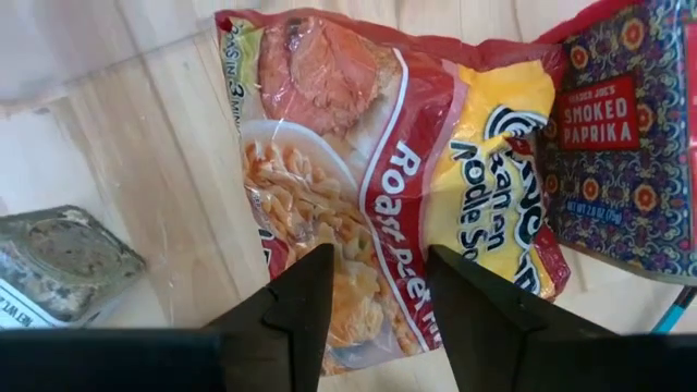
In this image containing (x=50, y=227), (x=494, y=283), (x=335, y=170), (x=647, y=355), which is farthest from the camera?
(x=50, y=227)

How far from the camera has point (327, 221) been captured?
0.351 ft

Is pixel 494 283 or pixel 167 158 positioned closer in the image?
pixel 494 283

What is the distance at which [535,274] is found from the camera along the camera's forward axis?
0.120m

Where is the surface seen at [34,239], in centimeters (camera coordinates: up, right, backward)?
(-1.5, -11.2, -12.4)

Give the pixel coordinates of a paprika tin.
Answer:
[626, 142]

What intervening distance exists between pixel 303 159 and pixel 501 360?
0.068 metres

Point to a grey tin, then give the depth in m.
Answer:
[59,256], 0.126 m

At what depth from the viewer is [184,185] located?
0.501 ft

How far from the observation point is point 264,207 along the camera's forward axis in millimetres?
109

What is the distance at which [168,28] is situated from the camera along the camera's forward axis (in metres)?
0.145

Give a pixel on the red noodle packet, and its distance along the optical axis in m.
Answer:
(381, 186), 0.099 m

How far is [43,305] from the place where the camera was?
0.114 m

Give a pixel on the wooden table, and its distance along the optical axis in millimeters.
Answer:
(142,152), 151 millimeters

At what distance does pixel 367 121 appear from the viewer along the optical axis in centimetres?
9.6

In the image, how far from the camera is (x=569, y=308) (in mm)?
163

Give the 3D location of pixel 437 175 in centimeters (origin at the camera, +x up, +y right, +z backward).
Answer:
(0.6, 2.5, -10.1)

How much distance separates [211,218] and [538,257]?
0.428ft

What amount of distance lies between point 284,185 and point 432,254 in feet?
0.155

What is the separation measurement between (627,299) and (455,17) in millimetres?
151

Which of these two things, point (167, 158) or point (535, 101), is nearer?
point (535, 101)
